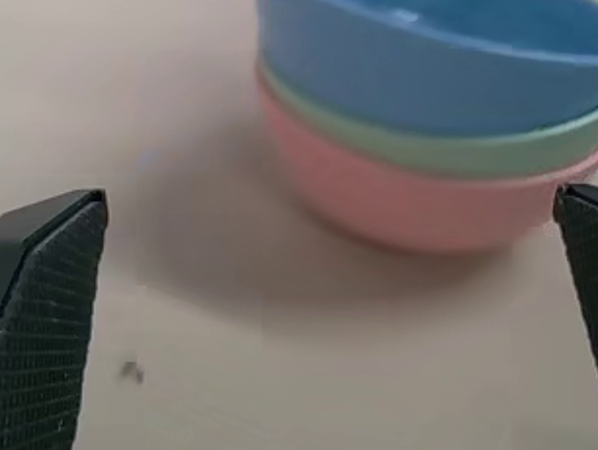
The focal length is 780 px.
(1) Which one is more in the foreground, pixel (79, 355) or pixel (274, 83)?
Solution: Pixel (79, 355)
(2) Which one is more in the foreground, pixel (329, 237) or pixel (294, 24)?
Solution: Pixel (294, 24)
(3) What's the z-distance of pixel (298, 124) from the camera? No need to be exact.
Solution: 271 millimetres
(4) At what distance from the camera does pixel (317, 38) appear? No need to be exact.
Solution: 251 millimetres
(5) Kindly provide the distance between pixel (317, 38) and pixel (298, 124). No need to be exact.
Solution: 34 millimetres
(6) What distance is pixel (524, 177) from the camera at? No need to be exact.
Solution: 259 millimetres
